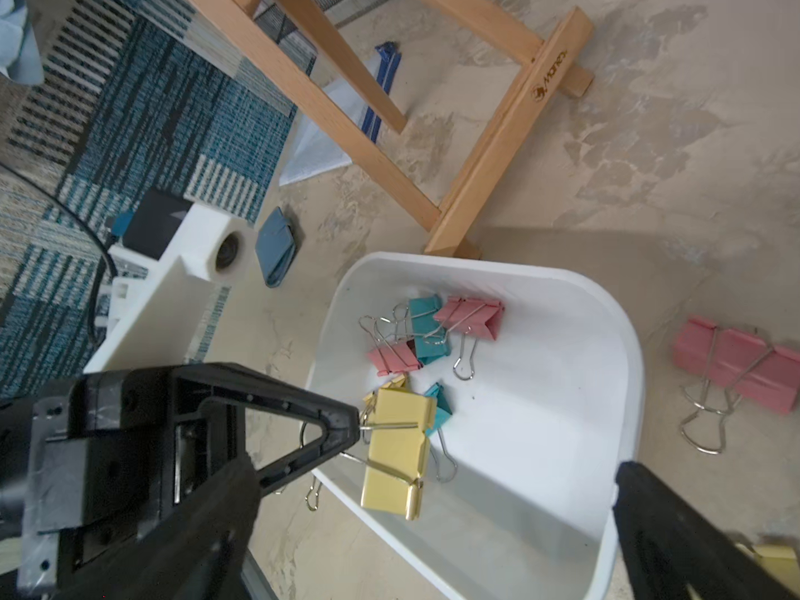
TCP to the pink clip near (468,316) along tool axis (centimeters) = 15.2
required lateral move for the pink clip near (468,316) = right
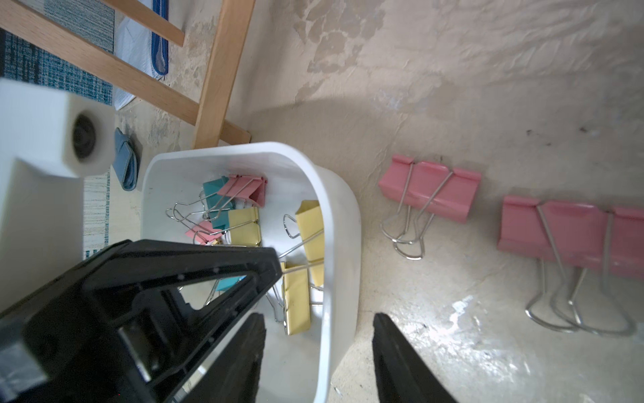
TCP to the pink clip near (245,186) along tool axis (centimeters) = 13.9
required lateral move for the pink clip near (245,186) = left
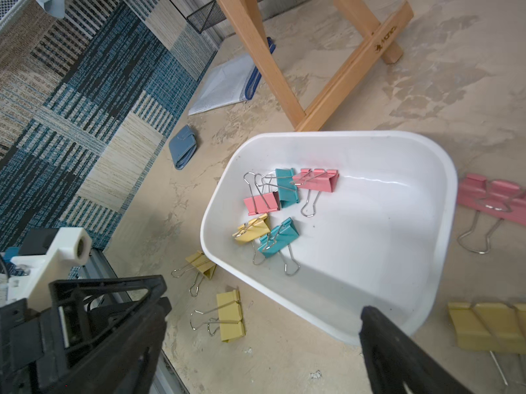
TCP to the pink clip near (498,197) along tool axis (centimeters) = 9.3
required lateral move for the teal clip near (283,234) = right
